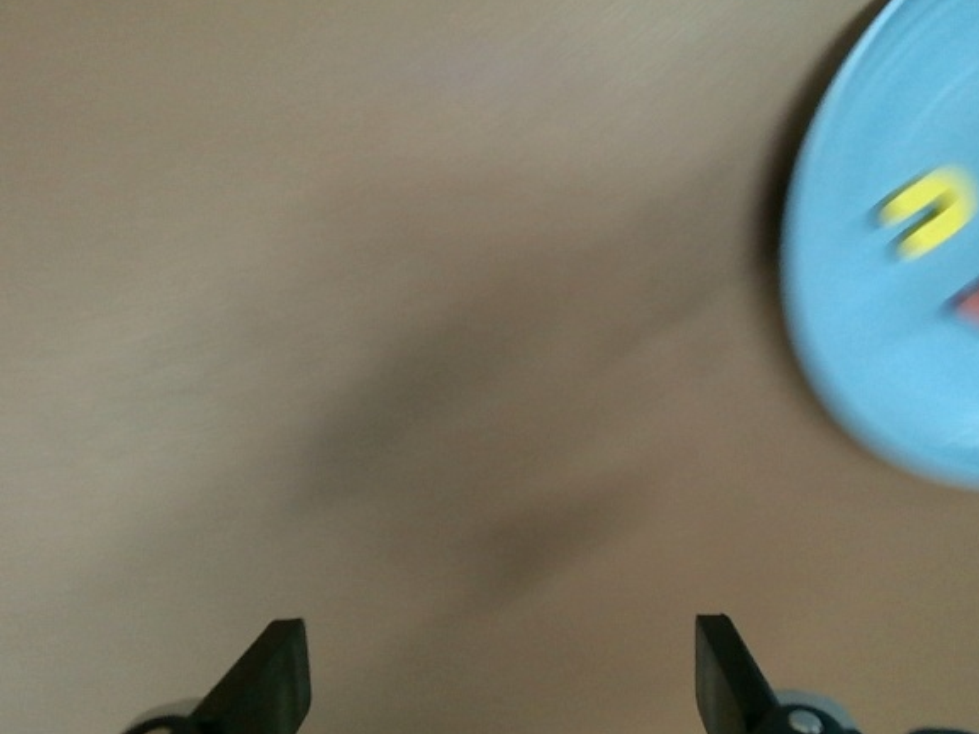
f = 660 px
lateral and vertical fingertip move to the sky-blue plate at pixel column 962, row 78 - Right: 15.0 centimeters, then up: 15.6 centimeters
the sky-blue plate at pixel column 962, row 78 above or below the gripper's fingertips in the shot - Above
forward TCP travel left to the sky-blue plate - 7.0 centimeters
